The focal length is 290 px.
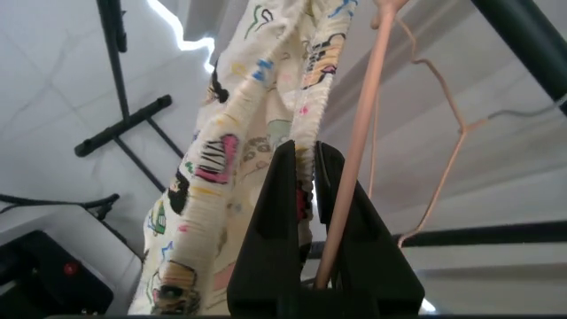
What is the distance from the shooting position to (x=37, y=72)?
3.406ft

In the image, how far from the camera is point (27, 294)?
683 millimetres

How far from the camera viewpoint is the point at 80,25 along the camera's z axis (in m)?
1.144

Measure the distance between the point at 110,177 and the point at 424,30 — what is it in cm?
109.8

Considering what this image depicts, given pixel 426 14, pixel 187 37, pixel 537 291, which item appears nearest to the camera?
pixel 426 14

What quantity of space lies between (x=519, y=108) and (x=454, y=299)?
3.107 ft

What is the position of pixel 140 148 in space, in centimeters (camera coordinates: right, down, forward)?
(-55.2, -4.2, 110.6)

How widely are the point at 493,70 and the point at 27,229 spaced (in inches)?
45.89

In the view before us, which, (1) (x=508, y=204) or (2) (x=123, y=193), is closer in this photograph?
(1) (x=508, y=204)

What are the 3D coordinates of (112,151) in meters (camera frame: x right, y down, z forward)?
(-0.635, -0.031, 1.063)

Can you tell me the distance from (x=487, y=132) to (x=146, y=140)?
1.129 metres

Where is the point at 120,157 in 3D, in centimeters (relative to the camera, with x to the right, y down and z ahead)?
(-60.7, -0.7, 106.7)

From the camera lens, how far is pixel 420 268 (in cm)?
120.9

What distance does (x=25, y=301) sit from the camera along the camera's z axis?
680 millimetres

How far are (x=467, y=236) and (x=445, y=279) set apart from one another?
1037mm

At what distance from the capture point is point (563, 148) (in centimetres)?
62.2

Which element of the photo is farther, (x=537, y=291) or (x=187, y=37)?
(x=187, y=37)

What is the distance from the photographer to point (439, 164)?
847 mm

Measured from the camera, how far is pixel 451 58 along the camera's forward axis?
26.16 inches

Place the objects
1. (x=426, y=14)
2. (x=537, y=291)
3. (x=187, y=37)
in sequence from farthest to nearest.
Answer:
(x=187, y=37) > (x=537, y=291) > (x=426, y=14)

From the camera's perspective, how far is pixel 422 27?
66.8 centimetres

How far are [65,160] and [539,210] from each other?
147.0cm
